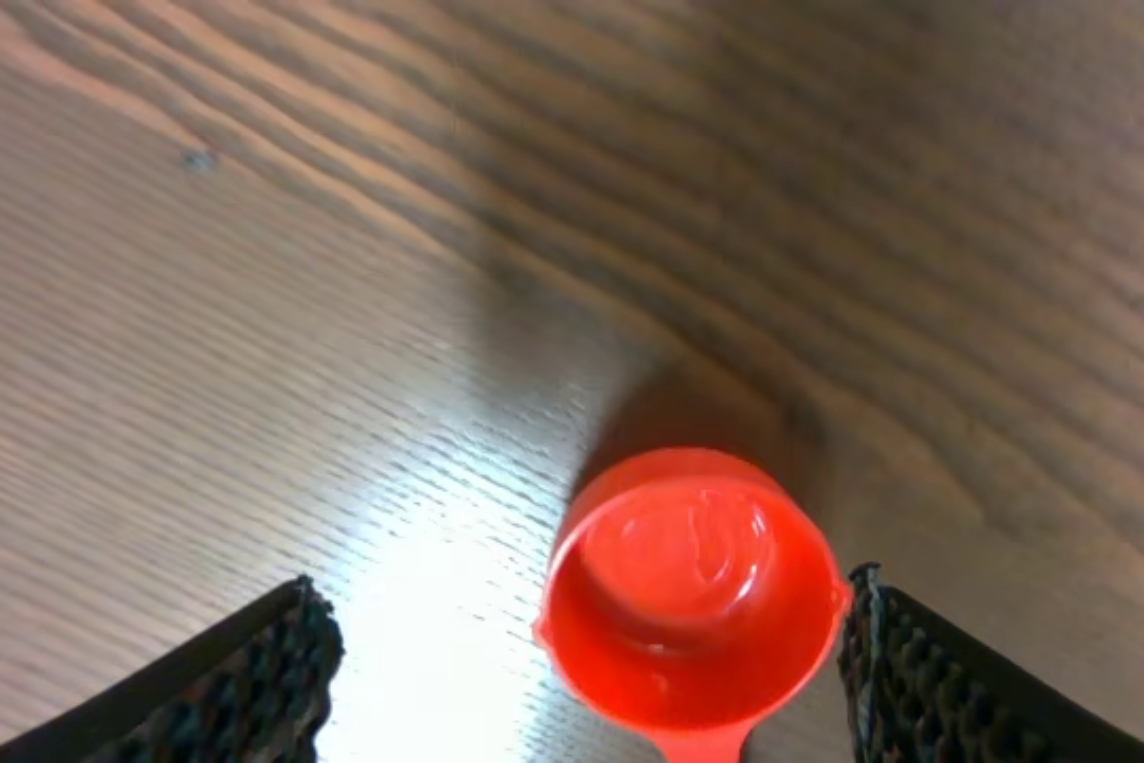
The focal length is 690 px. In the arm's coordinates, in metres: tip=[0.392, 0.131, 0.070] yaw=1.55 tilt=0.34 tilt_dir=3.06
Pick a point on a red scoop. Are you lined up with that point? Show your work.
Red scoop: pixel (698, 594)
Where the gripper would land: (581, 509)
Offset right in the image ≈ 0.030 m
Offset up in the image ≈ -0.029 m
Image right, in the arm's axes = (cos(yaw), sin(yaw)) = (cos(1.55), sin(1.55)) = (0.021, 1.000)
Image up, in the arm's axes = (-sin(yaw), cos(yaw)) = (-1.000, 0.021)
Move = offset right * image right + offset up * image up = 0.030 * (0.021, 1.000) + (-0.029) * (-1.000, 0.021) = (0.030, 0.029) m
Target = tip + move = (0.392, 0.131) + (0.030, 0.029) = (0.422, 0.160) m
Distance to move = sqrt(0.030^2 + 0.029^2) = 0.042 m
Lined up (within 0.02 m)? 0.042 >= 0.02, so no
